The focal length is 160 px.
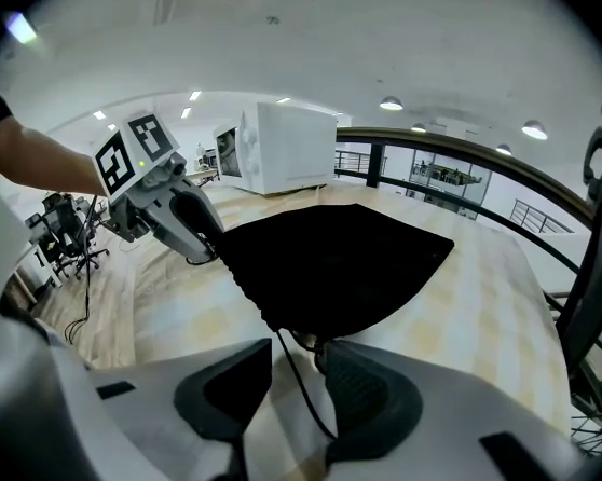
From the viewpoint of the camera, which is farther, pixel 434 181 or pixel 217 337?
pixel 434 181

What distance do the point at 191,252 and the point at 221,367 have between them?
15.8 cm

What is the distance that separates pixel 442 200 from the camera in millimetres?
565

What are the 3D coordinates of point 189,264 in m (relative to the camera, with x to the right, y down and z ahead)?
(-0.152, 0.030, 0.195)

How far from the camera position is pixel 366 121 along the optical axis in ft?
14.491

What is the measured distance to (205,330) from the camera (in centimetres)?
11.5

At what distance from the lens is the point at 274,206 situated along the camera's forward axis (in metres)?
0.395

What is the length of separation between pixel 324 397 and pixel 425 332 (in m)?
0.104

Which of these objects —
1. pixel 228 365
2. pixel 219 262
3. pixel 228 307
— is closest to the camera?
pixel 228 365

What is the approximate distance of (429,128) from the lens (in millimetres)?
3837

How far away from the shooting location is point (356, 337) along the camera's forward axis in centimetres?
11.2

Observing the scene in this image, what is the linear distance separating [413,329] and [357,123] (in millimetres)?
5996

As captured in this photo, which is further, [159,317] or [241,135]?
[241,135]

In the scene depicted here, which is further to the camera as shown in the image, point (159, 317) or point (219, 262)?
point (219, 262)

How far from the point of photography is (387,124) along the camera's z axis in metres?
4.529

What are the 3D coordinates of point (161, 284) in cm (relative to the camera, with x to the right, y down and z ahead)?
(-17.4, 5.0, 16.1)

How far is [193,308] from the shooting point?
134 mm

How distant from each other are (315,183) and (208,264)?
1.478 ft

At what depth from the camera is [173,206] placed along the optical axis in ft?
0.569

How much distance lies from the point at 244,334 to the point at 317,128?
555 mm

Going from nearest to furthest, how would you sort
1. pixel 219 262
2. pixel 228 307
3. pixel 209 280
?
pixel 228 307
pixel 209 280
pixel 219 262

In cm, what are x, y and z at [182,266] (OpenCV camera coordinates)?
(-16.1, 3.3, 19.2)

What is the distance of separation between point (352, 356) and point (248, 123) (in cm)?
49.9
